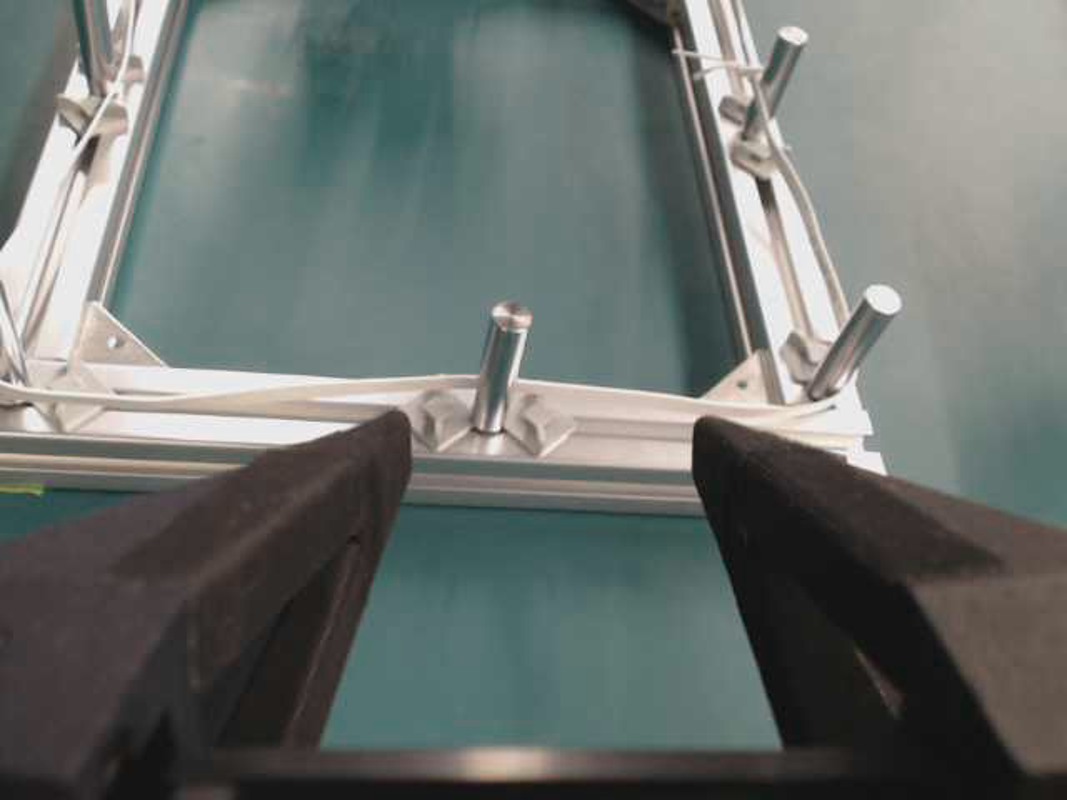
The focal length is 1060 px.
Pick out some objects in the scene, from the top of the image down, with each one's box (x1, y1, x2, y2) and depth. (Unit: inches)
aluminum frame: [0, 0, 884, 515], 14.1 in
silver metal peg: [73, 0, 115, 97], 15.8 in
white cable: [20, 0, 137, 337], 14.3 in
white cable: [0, 0, 840, 427], 13.4 in
silver metal peg: [742, 27, 809, 140], 17.0 in
white cable: [749, 77, 849, 327], 18.0 in
silver metal peg: [807, 285, 902, 400], 13.4 in
silver metal peg: [472, 302, 532, 433], 12.3 in
white cable: [515, 380, 835, 418], 14.4 in

